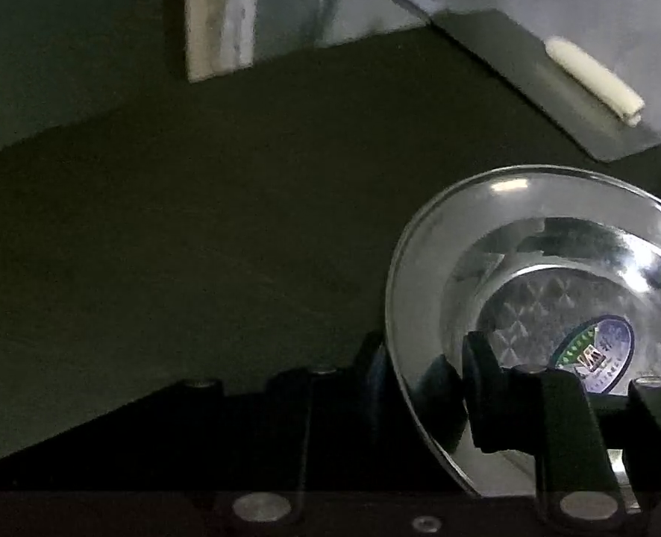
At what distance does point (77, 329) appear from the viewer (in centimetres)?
21.1

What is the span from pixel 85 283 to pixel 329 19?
506mm

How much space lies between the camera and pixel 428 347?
15.9 centimetres

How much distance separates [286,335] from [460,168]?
0.139m

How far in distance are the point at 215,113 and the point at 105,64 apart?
782 mm

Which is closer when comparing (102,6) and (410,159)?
(410,159)

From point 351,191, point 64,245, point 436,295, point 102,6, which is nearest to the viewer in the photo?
point 436,295

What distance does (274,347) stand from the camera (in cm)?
21.8

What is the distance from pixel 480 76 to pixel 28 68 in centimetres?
83.2

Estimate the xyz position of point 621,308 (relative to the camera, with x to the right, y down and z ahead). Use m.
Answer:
(0.103, 0.016, 0.181)

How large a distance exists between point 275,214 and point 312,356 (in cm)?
7.5

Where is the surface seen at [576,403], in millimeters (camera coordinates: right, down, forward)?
(42, 24, 89)

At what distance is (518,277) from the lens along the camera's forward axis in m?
0.186

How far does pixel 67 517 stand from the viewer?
6.1 cm

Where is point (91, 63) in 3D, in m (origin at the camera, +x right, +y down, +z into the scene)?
(-0.451, -0.355, 0.910)

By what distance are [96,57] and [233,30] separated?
1.496 ft

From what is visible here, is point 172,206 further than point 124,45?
No

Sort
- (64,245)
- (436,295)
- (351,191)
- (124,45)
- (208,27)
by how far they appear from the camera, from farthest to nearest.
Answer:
(124,45)
(208,27)
(351,191)
(64,245)
(436,295)

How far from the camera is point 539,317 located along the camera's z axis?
0.182 meters

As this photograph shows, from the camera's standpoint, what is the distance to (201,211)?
255 mm

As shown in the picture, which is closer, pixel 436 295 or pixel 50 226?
pixel 436 295

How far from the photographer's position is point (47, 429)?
0.184 metres

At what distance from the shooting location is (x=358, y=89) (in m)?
0.328
